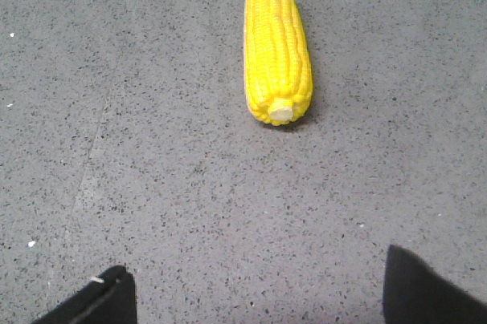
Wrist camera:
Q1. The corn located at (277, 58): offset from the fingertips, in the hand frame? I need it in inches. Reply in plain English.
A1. The arm brings its fingertips to the corn located at (277, 58) by translating the gripper 0.5 inches right, 2.1 inches up and 8.0 inches forward.

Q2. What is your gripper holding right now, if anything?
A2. Nothing

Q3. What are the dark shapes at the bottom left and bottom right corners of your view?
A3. They look like the black fingers of your gripper.

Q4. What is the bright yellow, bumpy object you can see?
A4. An ear of corn

